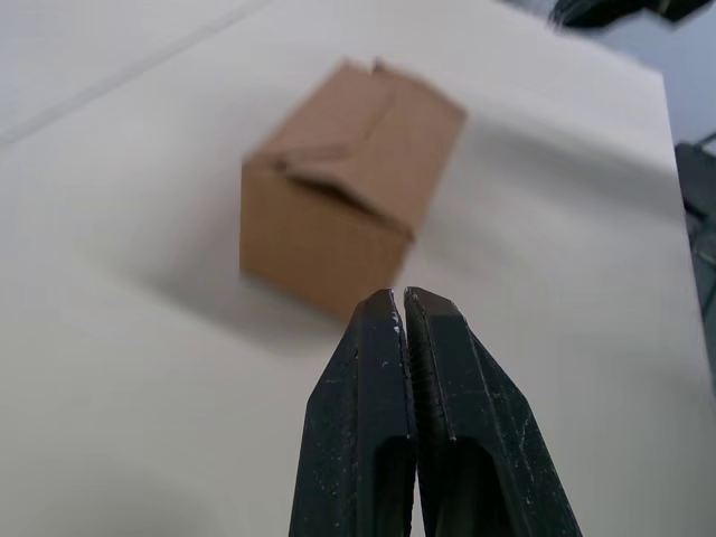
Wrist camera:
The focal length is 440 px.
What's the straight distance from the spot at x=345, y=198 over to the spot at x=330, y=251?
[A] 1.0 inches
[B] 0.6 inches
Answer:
[A] 1.0 inches
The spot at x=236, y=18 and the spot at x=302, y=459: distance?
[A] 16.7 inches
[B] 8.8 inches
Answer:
[A] 16.7 inches
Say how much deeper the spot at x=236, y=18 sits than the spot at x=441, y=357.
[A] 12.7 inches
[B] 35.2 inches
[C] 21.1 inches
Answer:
[A] 12.7 inches
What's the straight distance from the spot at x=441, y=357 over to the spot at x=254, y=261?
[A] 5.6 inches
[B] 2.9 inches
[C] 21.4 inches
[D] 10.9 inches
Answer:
[A] 5.6 inches
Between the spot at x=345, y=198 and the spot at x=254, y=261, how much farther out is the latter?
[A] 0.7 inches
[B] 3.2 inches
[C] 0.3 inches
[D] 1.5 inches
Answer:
[D] 1.5 inches
